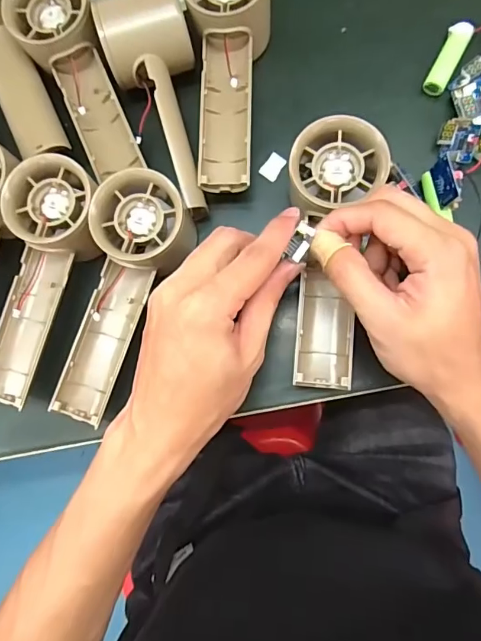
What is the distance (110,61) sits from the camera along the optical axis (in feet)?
0.970

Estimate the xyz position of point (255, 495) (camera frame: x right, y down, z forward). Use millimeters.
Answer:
(15, 173, 466)

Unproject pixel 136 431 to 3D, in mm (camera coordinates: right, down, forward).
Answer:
(-54, 58, 244)

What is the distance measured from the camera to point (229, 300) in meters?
0.218

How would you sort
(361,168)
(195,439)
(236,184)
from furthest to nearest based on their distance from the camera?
(236,184) > (361,168) > (195,439)

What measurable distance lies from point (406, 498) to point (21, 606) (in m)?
0.345

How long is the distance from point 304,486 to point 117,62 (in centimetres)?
41.8

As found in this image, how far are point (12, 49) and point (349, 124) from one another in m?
0.239

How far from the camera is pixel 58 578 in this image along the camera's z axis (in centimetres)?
25.3

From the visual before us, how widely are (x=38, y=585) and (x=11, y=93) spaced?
0.311 m

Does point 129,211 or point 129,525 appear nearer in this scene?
point 129,525

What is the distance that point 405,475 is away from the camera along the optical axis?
1.523ft

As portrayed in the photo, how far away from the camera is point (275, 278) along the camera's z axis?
0.829 feet

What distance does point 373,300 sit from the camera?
22.8 cm

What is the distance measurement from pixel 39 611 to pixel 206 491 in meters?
0.228

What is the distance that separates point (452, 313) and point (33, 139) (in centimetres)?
28.1

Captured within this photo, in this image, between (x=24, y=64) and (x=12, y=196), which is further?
(x=24, y=64)

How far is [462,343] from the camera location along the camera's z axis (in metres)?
0.231

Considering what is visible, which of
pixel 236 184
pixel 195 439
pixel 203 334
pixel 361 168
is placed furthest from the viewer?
pixel 236 184

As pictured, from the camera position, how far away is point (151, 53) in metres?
0.296

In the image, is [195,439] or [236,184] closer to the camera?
[195,439]

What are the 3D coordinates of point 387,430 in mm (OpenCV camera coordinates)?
(152, 114, 483)

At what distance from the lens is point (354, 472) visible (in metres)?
0.491
